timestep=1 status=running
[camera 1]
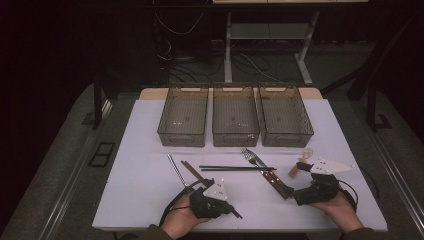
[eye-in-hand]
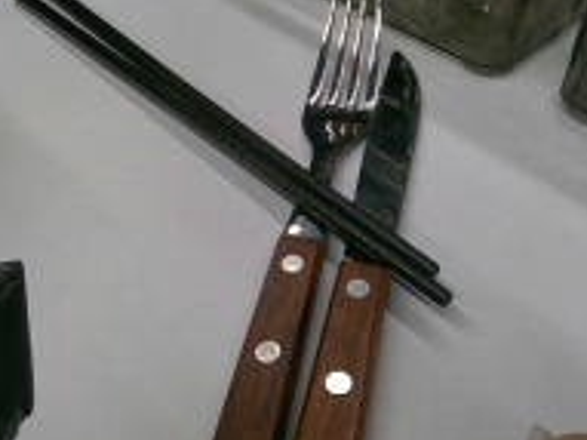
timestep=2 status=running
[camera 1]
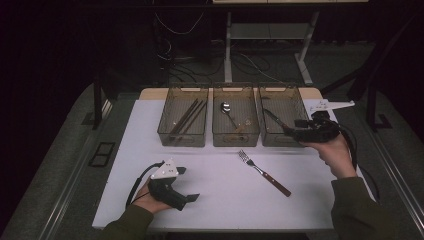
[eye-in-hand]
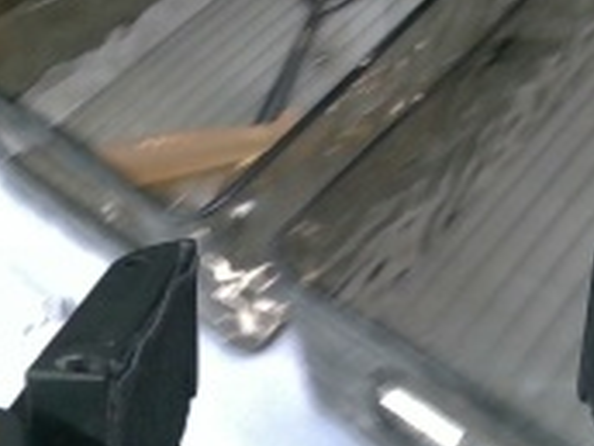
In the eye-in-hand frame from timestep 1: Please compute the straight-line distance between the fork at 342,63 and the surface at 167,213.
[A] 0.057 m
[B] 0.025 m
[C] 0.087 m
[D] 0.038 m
[C]
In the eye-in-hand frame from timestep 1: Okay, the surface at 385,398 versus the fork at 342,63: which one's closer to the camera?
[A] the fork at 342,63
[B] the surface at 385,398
[B]
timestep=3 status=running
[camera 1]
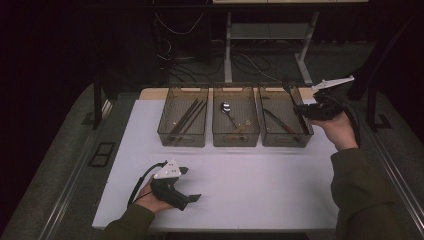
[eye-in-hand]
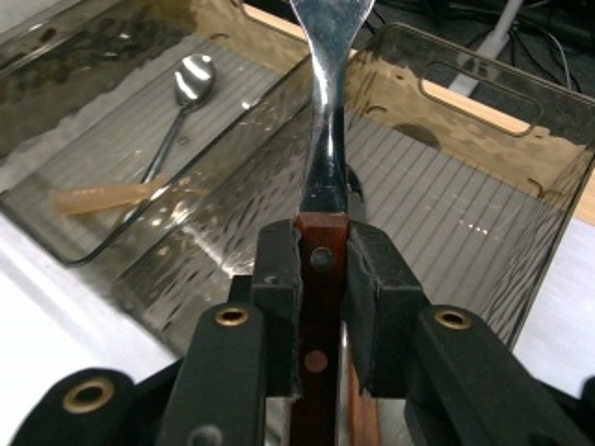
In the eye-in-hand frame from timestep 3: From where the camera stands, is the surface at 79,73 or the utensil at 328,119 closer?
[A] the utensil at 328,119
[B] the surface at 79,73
[A]
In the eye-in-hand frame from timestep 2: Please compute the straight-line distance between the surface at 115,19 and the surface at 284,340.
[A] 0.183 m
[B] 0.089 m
[A]
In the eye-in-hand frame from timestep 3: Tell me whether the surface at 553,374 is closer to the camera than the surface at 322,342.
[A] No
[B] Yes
[A]
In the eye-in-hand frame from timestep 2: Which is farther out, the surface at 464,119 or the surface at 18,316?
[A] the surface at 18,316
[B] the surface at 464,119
[A]
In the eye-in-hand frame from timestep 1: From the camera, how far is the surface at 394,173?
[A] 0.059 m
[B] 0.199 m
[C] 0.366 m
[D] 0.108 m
[B]
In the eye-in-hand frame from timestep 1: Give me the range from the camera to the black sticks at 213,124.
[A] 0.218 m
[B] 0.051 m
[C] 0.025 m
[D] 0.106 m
[A]
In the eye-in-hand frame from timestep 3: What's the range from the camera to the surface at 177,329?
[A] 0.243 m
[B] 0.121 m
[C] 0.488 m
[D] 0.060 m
[A]
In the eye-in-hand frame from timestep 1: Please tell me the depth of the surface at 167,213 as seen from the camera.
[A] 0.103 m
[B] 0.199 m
[B]
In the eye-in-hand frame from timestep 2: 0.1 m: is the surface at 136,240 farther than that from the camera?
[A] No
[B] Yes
[B]
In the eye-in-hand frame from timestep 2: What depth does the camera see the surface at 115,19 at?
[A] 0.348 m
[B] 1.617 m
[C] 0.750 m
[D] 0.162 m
[A]
